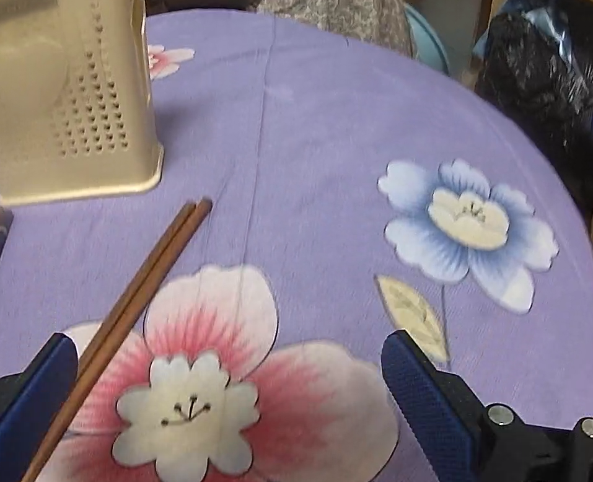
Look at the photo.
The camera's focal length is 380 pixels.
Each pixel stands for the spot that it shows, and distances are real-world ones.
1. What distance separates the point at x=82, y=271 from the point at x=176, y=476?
about 12.8 cm
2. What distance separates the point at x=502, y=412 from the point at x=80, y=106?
about 24.2 cm
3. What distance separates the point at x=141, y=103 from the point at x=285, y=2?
about 67.5 cm
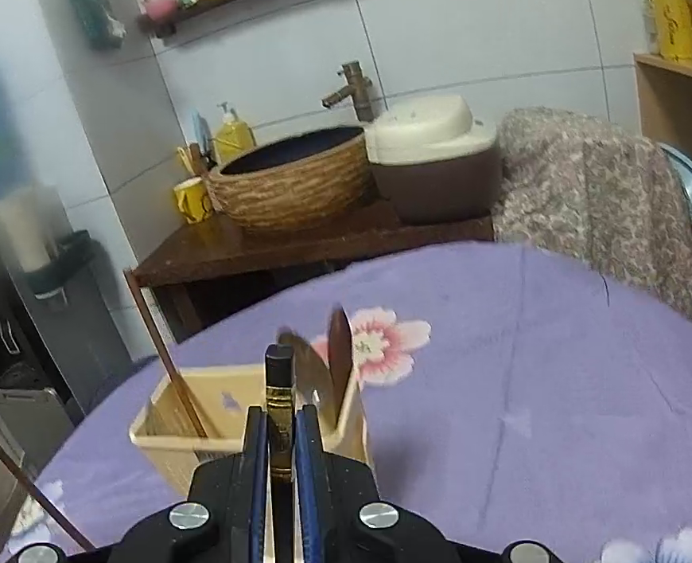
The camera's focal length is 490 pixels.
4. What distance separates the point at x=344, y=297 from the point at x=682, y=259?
about 66.2 cm
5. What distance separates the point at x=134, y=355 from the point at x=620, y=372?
about 118.6 cm
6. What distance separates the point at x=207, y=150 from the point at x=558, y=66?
about 97.6 cm
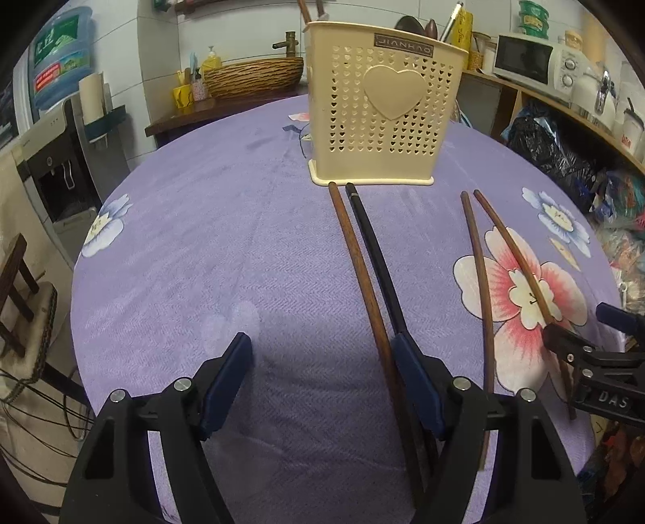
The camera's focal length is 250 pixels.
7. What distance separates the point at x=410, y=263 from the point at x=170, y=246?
about 18.3 cm
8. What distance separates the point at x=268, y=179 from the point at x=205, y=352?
about 17.9 cm
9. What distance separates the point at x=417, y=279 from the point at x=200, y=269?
about 14.5 cm
